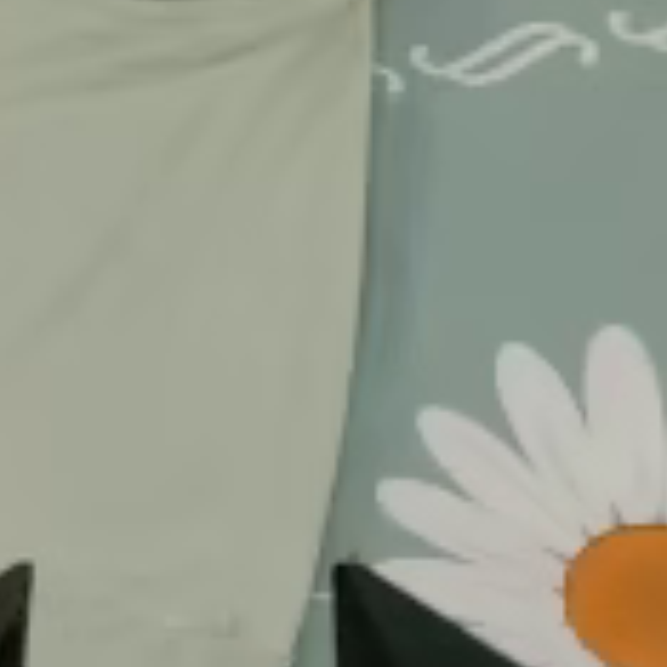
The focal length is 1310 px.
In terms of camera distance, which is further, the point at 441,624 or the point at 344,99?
the point at 344,99

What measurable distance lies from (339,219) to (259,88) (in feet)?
0.107

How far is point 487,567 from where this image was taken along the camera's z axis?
299mm

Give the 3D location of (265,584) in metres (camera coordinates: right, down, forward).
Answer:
(-0.017, 0.061, 0.317)

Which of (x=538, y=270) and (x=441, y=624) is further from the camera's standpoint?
(x=538, y=270)

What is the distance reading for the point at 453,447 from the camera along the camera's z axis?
11.49 inches

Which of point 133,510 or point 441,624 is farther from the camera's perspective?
point 133,510

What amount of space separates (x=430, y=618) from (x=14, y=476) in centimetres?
18.2

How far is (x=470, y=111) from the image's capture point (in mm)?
265

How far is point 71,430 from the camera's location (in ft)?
1.045

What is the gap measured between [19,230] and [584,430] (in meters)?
0.136

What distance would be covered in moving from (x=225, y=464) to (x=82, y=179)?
0.075 metres

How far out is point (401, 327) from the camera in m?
0.286

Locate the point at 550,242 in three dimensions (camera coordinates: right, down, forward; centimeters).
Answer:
(4.3, -1.8, 27.0)

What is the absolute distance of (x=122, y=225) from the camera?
297mm

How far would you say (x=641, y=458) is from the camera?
0.920 feet

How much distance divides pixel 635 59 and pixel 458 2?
3.5 centimetres

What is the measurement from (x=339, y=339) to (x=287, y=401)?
0.068 ft

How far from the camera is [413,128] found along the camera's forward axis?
0.270m

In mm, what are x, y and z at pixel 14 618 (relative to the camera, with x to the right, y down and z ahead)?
(-42, 38, 169)

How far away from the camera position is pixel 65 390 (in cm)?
31.5
